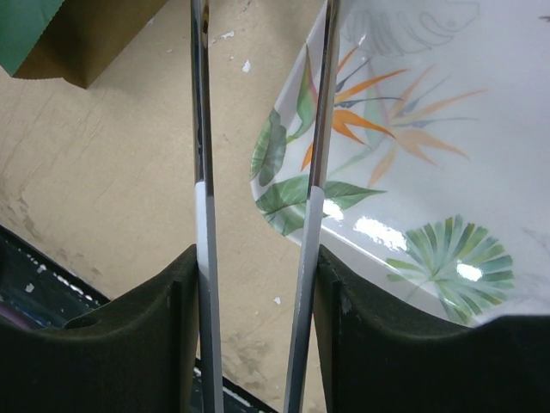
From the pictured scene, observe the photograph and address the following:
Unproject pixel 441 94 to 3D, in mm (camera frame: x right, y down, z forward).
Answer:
(89, -60, 203)

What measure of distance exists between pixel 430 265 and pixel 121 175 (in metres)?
0.23

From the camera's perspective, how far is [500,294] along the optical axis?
0.23m

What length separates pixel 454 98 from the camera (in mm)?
202

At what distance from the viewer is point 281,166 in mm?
240

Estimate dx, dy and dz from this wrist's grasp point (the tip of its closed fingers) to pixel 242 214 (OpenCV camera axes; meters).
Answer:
(-0.016, -0.012, 0.113)

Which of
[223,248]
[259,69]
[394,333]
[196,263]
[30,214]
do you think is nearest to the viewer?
[394,333]

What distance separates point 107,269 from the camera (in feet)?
1.02

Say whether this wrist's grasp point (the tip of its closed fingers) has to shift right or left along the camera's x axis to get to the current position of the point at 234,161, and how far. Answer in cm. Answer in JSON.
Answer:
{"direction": "left", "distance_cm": 2.1}

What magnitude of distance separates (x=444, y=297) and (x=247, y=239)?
0.14 meters

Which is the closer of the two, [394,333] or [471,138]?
[394,333]

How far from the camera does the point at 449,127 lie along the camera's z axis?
20.7 centimetres

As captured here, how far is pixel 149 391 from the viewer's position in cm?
7.2

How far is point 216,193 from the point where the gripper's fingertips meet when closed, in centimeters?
12.1

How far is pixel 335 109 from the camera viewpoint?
8.66 inches

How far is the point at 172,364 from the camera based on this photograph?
90mm

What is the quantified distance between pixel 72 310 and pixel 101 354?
0.34m

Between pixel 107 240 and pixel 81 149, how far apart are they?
0.08 meters

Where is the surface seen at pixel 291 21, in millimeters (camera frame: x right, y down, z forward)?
(9, -106, 215)

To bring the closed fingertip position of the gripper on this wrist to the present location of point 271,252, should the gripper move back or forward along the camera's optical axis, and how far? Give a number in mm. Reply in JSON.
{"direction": "forward", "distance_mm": 117}

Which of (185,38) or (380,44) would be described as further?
(185,38)

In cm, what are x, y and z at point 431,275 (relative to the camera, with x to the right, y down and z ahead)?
(9.9, 4.4, 23.7)

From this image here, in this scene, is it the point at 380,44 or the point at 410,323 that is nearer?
the point at 410,323

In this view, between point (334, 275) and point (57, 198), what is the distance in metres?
0.28

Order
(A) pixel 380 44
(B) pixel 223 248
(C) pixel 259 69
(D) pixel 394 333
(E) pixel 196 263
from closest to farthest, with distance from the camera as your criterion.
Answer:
(D) pixel 394 333 < (E) pixel 196 263 < (A) pixel 380 44 < (C) pixel 259 69 < (B) pixel 223 248

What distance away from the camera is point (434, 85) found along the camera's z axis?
202mm

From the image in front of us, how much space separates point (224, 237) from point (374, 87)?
5.60 inches
